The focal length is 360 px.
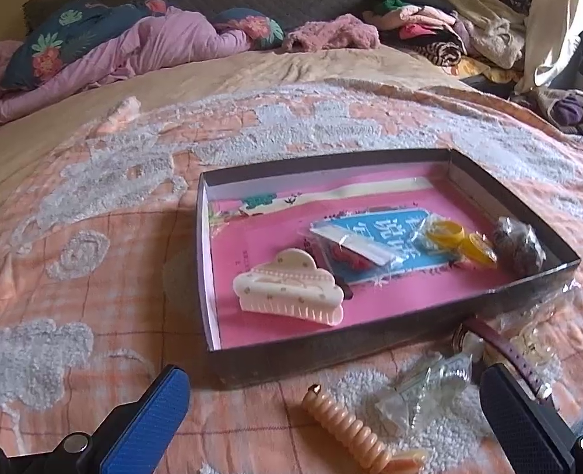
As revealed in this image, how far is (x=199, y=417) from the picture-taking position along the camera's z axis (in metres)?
0.193

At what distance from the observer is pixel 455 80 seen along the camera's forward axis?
95.6 centimetres

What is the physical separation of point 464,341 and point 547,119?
5.151ft

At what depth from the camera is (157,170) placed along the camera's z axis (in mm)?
458

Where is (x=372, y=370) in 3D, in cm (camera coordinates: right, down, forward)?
(5.1, 8.5, 21.6)

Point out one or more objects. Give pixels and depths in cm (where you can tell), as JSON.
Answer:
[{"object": "curly peach hair clip", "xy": [362, 439], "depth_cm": 16.8}, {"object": "big bed", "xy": [13, 261]}, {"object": "flat dark box", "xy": [380, 340], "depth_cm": 21.3}, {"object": "purple quilt", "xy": [147, 45], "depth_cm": 121.9}]

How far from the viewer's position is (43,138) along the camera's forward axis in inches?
29.75

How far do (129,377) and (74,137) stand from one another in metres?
0.632

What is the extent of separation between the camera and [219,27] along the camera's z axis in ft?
4.439

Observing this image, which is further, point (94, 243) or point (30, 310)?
point (94, 243)

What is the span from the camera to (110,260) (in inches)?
12.48

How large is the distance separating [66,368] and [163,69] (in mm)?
1371

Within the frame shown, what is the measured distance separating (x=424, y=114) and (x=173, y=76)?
2.909 feet

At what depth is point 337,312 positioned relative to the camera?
244 mm

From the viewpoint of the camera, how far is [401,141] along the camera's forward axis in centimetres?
51.4

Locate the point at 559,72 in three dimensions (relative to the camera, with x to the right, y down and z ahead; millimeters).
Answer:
(1315, -892, 1311)

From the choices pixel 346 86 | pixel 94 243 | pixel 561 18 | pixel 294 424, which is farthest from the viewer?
pixel 561 18

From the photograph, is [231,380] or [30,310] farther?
[30,310]
